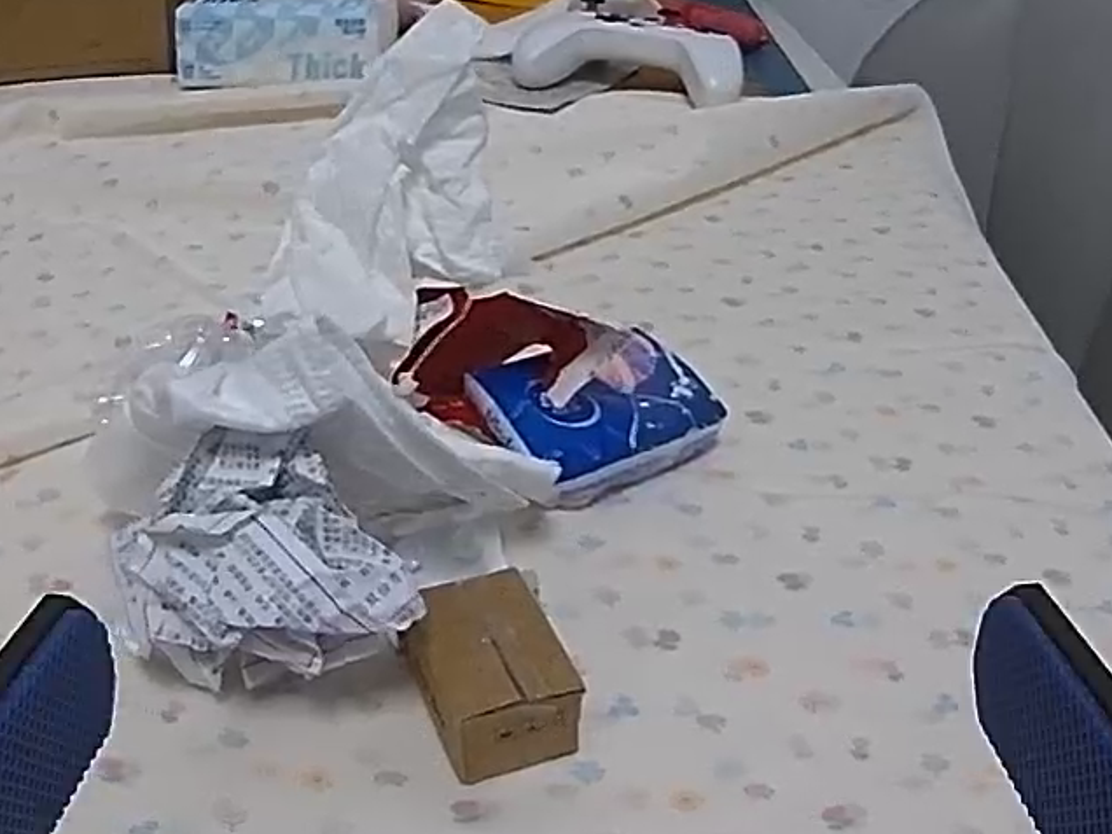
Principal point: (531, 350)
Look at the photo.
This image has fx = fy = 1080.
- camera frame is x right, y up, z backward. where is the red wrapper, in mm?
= (-19, -15, -354)
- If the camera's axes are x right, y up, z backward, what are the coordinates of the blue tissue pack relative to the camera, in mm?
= (21, -36, -343)
